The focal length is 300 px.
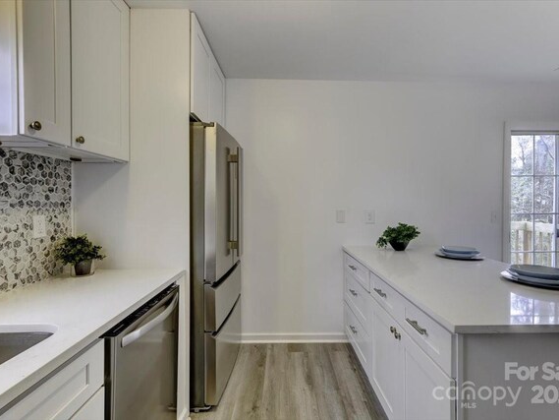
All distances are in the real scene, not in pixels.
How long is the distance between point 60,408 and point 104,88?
1366mm

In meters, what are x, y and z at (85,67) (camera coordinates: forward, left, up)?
(1.41, 0.87, 0.64)

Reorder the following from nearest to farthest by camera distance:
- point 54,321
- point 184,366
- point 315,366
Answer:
point 54,321 → point 184,366 → point 315,366

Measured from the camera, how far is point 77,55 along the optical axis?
1.35m

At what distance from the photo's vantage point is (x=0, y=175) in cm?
134

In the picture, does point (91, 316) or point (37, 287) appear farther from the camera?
point (37, 287)

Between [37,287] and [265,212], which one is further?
[265,212]

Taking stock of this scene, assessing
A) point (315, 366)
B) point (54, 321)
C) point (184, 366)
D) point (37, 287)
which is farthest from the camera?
point (315, 366)

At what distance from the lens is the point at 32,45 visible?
1092 millimetres

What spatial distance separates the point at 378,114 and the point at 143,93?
198cm

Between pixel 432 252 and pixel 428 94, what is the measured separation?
147 cm

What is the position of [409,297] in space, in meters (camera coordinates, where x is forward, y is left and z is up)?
(1.29, -0.56, -0.38)

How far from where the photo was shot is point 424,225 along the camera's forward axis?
9.14 ft

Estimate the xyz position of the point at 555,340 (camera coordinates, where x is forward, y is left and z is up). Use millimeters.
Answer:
(1004, -949, -449)

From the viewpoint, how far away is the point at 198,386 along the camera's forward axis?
6.08 ft

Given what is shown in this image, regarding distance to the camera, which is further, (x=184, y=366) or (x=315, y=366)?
(x=315, y=366)

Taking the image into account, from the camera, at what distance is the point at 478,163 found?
277cm

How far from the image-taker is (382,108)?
9.09 ft

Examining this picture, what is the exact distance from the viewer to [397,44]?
2.12 metres

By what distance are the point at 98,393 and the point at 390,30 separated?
7.81 ft

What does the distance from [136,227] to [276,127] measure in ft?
4.96

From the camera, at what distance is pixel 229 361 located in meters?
2.15

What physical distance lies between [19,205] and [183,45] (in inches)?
46.4
